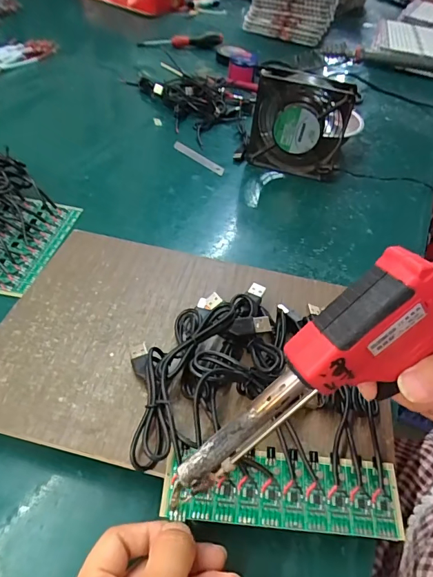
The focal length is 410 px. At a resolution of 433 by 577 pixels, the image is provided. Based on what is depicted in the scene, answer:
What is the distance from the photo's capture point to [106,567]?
208 millimetres

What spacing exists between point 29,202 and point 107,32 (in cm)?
77.9

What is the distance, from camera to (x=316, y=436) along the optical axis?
276mm

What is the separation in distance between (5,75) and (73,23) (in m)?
0.477

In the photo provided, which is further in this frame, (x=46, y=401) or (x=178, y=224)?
(x=178, y=224)

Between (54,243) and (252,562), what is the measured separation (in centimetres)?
33.7

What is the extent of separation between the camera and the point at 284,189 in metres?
0.561

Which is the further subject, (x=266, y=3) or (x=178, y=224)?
(x=266, y=3)

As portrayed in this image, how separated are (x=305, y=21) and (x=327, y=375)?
3.019 feet

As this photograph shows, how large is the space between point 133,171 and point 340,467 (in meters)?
0.425

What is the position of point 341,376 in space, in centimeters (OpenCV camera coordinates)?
(6.2, 4.3, 20.2)

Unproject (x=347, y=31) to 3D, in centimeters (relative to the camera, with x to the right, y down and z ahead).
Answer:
(34.9, -68.9, 109.2)

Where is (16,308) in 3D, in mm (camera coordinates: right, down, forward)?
(-160, 16, 327)

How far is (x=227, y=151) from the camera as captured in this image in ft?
1.934

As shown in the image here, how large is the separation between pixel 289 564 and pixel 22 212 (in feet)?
1.334

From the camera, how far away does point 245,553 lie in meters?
0.254

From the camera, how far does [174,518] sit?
0.774 ft

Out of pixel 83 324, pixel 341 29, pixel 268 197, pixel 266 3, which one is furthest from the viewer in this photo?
pixel 341 29

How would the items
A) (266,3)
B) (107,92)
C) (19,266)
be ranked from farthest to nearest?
(266,3), (107,92), (19,266)

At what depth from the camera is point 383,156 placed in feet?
2.130

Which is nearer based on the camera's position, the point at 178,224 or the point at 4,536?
the point at 4,536

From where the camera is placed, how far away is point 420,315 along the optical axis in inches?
7.84

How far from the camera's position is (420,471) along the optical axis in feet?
1.344
